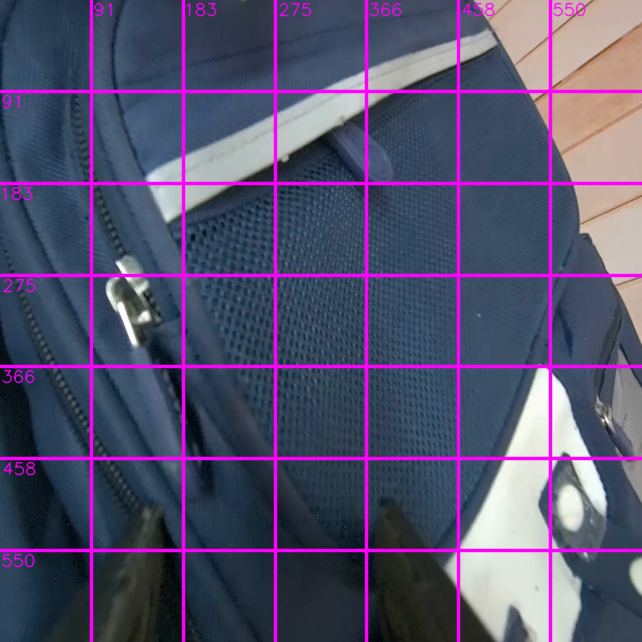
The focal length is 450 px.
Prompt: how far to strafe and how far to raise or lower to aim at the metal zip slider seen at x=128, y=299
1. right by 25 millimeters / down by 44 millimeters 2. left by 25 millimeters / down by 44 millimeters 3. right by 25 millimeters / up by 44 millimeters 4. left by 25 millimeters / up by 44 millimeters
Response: 4. left by 25 millimeters / up by 44 millimeters

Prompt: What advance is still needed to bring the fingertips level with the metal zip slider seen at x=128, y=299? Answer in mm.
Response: 13 millimeters

